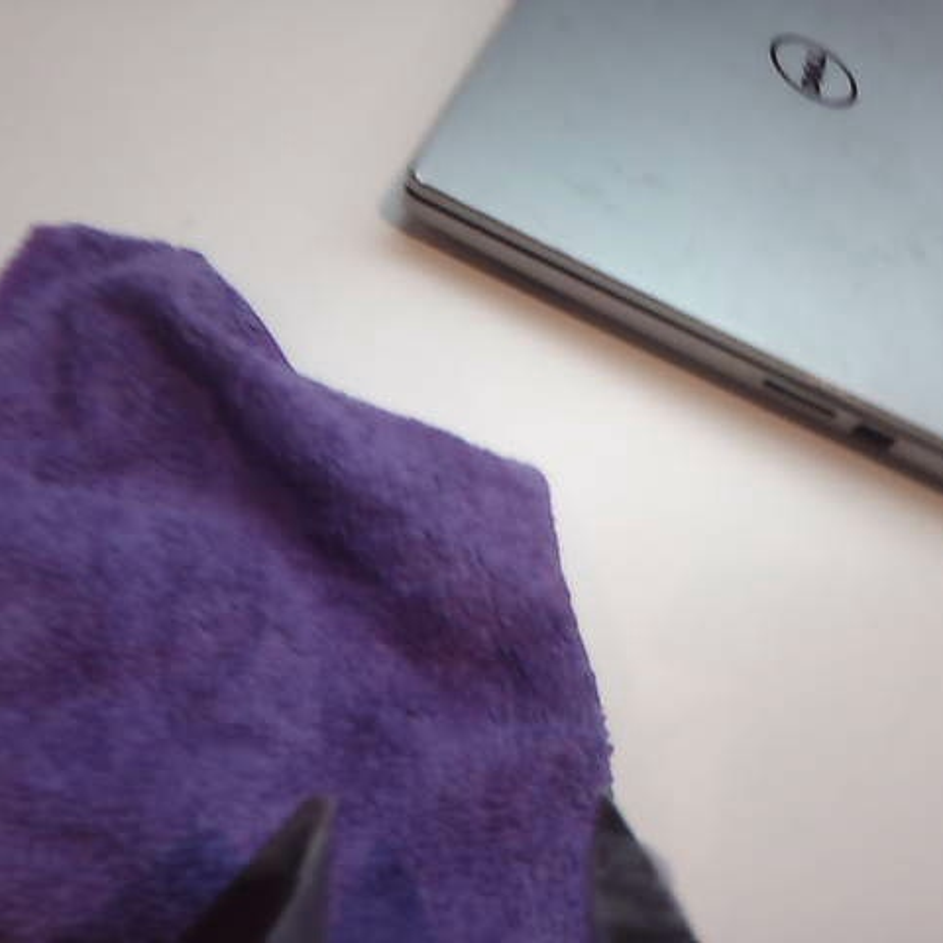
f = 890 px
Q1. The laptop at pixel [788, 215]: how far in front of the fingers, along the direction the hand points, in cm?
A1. Roughly 24cm

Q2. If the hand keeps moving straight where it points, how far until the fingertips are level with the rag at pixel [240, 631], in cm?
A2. Roughly 6cm

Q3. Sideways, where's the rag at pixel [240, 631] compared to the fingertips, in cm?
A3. Left 5cm

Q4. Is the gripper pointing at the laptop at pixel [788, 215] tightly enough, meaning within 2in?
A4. Nope

